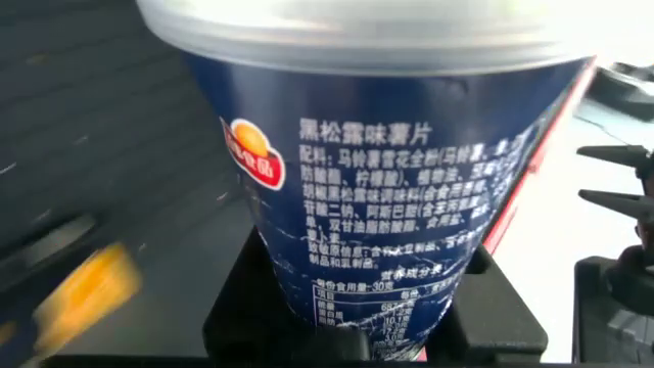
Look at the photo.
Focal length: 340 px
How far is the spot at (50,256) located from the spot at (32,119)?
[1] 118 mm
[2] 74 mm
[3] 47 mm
1
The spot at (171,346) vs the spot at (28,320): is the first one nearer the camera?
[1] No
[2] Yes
1
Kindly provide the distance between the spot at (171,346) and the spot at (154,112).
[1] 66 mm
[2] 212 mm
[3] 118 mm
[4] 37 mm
2
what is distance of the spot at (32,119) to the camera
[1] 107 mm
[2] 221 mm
2
